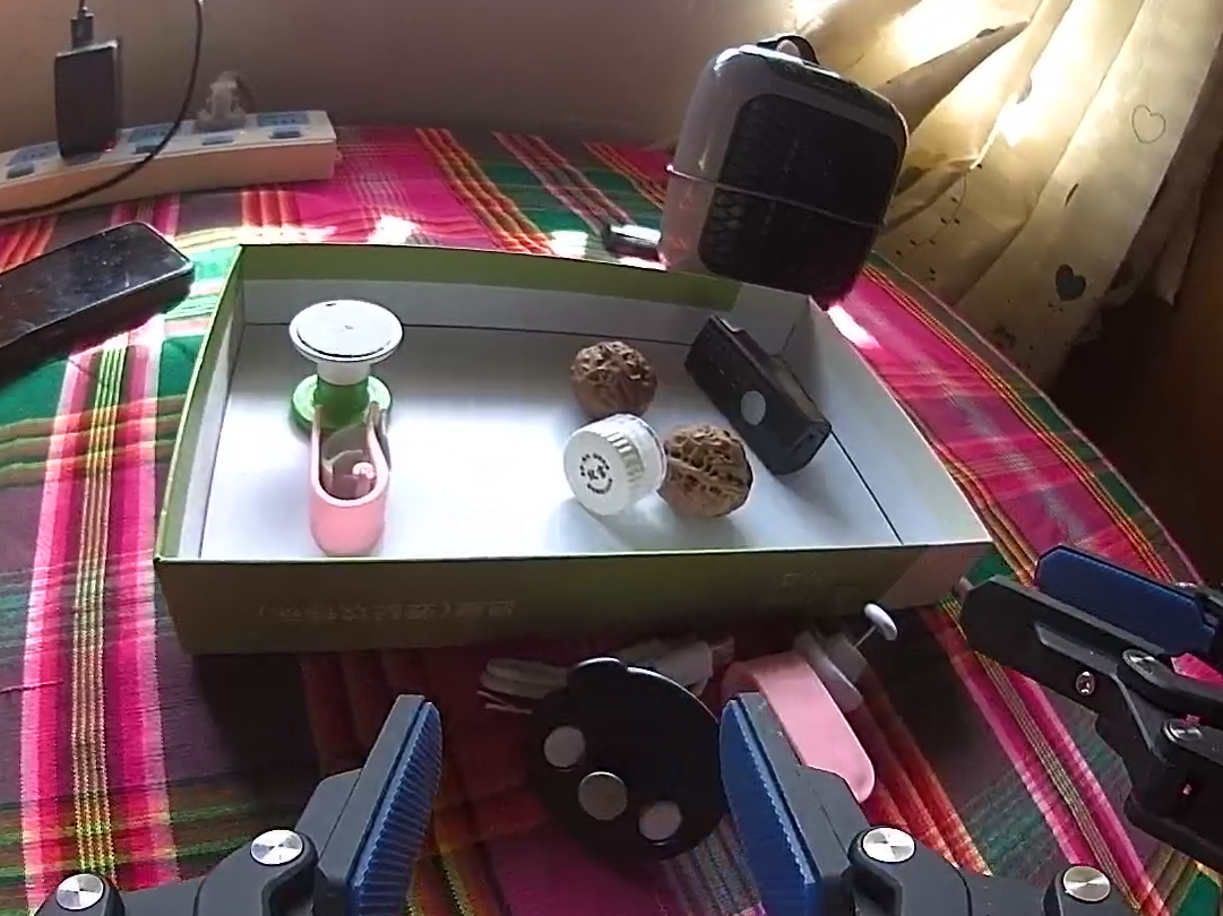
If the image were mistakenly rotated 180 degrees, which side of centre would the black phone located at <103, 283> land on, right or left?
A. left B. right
B
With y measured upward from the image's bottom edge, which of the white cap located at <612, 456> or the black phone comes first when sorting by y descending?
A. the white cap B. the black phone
B
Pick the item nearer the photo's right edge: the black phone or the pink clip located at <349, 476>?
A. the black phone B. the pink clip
B
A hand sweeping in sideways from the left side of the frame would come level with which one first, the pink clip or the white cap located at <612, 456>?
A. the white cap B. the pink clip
B
